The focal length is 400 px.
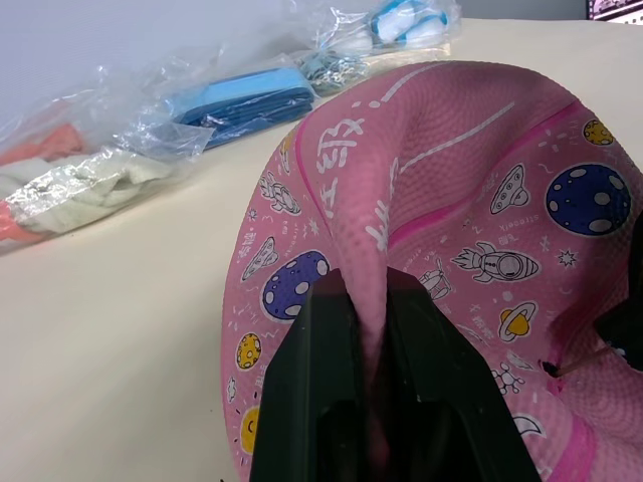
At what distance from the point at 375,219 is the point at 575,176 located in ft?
0.331

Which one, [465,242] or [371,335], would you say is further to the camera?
[465,242]

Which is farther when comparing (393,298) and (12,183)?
(12,183)

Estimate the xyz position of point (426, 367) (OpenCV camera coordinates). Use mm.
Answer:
(16, 19, 61)

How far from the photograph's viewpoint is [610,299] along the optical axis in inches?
5.01

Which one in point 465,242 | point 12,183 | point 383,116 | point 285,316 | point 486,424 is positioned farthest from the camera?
point 12,183

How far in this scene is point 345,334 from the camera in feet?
0.209

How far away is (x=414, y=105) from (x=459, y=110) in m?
0.020

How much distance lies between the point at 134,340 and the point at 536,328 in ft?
0.761

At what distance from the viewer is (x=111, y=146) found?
37.1 cm

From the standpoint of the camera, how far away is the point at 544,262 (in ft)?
0.440

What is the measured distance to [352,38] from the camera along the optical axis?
0.602 metres

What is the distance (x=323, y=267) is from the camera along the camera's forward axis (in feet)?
0.379

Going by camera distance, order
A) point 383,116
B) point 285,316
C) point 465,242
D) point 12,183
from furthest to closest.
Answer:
point 12,183
point 465,242
point 285,316
point 383,116

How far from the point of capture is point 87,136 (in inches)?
16.49

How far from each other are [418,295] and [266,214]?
77 millimetres

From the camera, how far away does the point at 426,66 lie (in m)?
0.111

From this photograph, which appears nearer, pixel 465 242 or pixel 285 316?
pixel 285 316

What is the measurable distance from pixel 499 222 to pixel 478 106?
43mm

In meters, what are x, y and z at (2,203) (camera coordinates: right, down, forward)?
(-0.279, -0.034, 0.339)

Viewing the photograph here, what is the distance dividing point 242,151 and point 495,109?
36.4 cm

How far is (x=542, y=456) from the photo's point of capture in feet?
0.272

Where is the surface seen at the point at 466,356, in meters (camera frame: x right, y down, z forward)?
(0.023, 0.018, 0.064)
